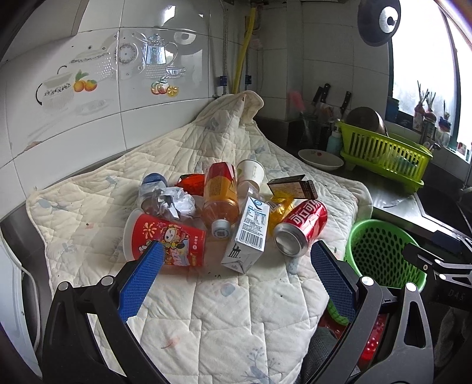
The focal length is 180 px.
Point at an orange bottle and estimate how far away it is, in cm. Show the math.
Location: (220, 214)
Edges: (203, 198), (237, 201)
Span in the image = √((237 - 203)² + (201 - 198)²) = 34 px
True span ≈ 5.9 cm
Distance from the camera = focal length × true span / span in the image = 180 × 5.9 / 34 = 31.2 cm
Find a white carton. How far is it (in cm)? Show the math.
Location: (246, 244)
Edges: (235, 230), (264, 243)
Span in the image = √((264 - 235)² + (243 - 230)²) = 32 px
True span ≈ 4.3 cm
Distance from the camera = focal length × true span / span in the image = 180 × 4.3 / 32 = 24.2 cm
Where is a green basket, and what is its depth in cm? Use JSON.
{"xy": [376, 243], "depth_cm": 41.6}
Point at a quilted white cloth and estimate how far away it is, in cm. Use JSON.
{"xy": [209, 324], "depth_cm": 18.3}
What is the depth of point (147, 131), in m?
0.458
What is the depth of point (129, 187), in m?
0.419
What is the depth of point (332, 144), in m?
0.703
